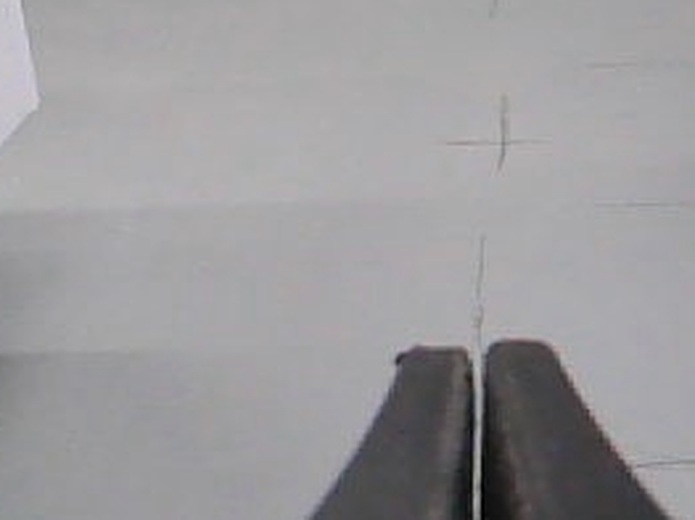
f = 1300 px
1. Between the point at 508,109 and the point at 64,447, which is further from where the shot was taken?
point at 508,109
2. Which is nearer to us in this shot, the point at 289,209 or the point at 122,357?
point at 122,357
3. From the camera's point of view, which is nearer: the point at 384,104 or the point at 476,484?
point at 476,484
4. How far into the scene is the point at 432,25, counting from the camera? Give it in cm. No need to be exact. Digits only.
312
